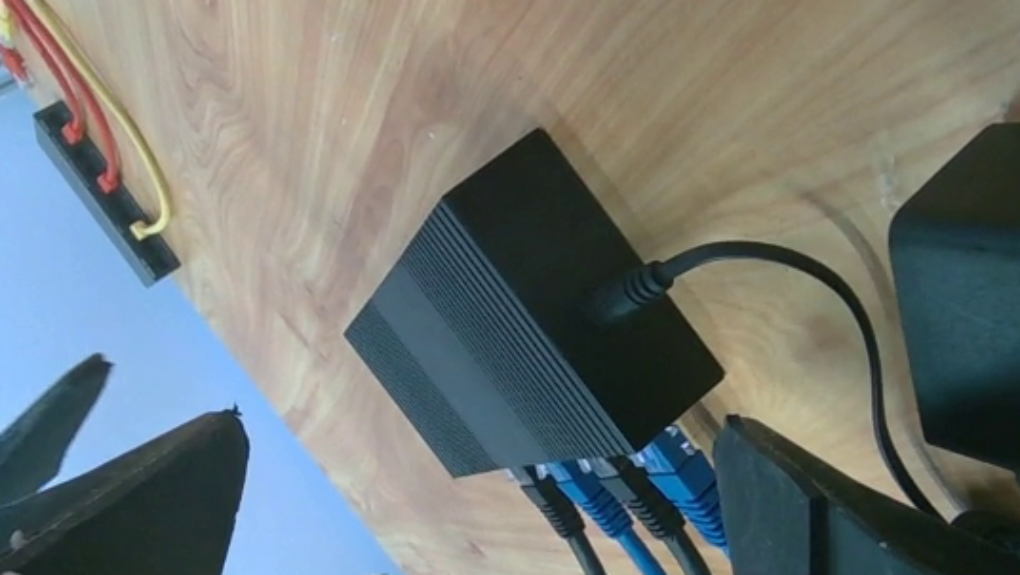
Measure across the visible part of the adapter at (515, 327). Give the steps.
Real size ≈ 6.3 cm
Edges: (430, 213), (611, 455)
Size in the image = sqrt((611 - 430)^2 + (455 - 213)^2) = 302 px
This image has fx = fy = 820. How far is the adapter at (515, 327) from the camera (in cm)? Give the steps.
Distance = focal length * real size / size in the image = 820 * 6.3 / 302 = 17.1 cm
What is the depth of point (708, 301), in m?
0.163
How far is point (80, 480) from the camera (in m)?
0.103
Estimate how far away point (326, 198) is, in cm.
30.7
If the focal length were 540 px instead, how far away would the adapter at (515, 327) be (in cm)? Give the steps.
Distance = focal length * real size / size in the image = 540 * 6.3 / 302 = 11.3 cm
